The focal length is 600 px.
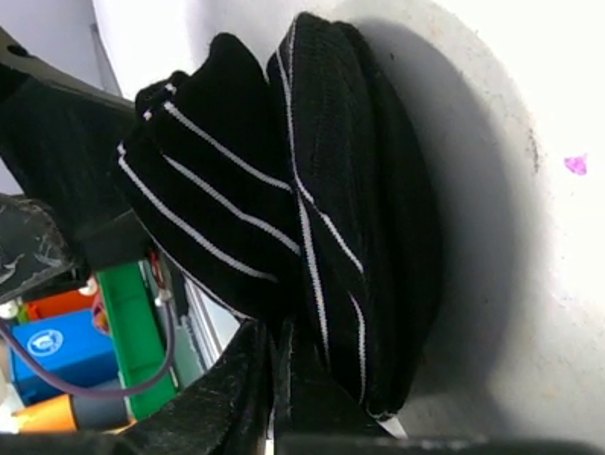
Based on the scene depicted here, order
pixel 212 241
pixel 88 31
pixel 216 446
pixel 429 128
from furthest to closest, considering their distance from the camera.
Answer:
pixel 88 31
pixel 212 241
pixel 429 128
pixel 216 446

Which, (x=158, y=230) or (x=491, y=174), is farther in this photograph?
(x=158, y=230)

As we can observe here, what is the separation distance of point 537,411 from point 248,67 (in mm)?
83

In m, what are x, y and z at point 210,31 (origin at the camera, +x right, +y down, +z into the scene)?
(-0.030, -0.063, 0.195)

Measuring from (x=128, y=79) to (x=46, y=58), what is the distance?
300 millimetres

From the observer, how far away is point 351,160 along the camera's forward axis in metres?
0.09

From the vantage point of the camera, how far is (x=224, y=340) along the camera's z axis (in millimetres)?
357

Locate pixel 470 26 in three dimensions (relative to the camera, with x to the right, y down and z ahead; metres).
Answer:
(0.021, -0.025, 0.075)

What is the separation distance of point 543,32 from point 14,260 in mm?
107

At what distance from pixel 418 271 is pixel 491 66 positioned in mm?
32

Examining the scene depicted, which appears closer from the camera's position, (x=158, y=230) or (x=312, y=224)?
(x=312, y=224)

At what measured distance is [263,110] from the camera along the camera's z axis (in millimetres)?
121

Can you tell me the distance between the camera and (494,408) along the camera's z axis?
0.303 ft

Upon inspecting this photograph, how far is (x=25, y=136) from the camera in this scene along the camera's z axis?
194 millimetres

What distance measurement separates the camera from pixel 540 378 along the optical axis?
3.12 inches

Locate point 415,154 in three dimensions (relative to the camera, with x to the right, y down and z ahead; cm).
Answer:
(1.7, -1.1, 9.1)

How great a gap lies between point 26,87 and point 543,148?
16.7cm

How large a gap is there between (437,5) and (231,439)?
2.45 inches

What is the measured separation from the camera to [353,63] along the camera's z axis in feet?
0.31

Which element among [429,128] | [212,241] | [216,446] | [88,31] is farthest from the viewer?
[88,31]

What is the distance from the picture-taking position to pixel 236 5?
163 mm

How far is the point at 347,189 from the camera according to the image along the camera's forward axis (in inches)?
3.58

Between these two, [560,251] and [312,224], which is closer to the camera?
[560,251]
